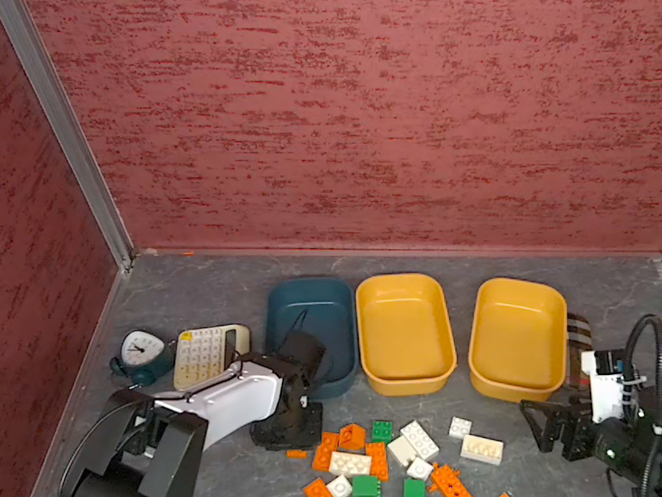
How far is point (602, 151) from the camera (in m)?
1.084
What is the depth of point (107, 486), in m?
0.491
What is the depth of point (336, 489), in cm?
90.4
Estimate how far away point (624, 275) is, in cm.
122.6
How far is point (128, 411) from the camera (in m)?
0.512
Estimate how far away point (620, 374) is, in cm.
71.1
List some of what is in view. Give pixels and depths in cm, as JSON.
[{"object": "white 2x4 lego brick", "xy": [413, 440], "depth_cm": 94.8}, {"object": "white lego block", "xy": [401, 446], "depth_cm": 94.4}, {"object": "small teal alarm clock", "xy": [142, 359], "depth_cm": 101.9}, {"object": "green lego cube", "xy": [413, 492], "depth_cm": 87.9}, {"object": "orange long lego beam", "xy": [447, 483], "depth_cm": 90.4}]
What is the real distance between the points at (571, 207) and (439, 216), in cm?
27.2
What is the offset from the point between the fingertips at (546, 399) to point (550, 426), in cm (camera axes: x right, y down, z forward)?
-2.4, 1.9, -9.9
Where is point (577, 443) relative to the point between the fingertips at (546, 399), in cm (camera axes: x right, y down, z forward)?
1.2, 4.1, -9.7
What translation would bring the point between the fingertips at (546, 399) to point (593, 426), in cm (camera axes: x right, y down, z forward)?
3.0, 1.9, -10.1
